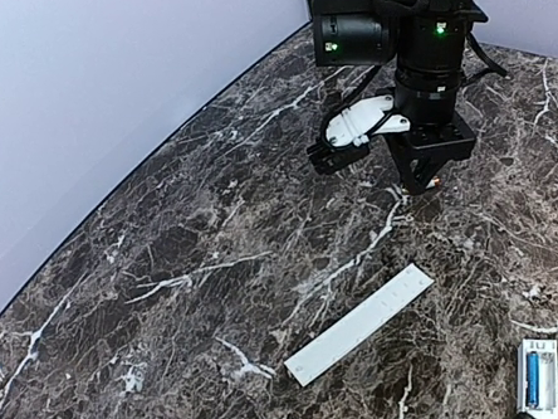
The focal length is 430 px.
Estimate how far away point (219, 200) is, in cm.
51.2
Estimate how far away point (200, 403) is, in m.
0.344
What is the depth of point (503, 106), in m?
0.536
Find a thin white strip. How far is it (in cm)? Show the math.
Position in the image: (356, 327)
Edges: (294, 375), (424, 273)
Span in the image = √((424 − 294)² + (375 − 273)²) = 165 px
Real span ≈ 14.8 cm
Depth = focal length × real span / span in the image = 430 × 14.8 / 165 = 38.6 cm
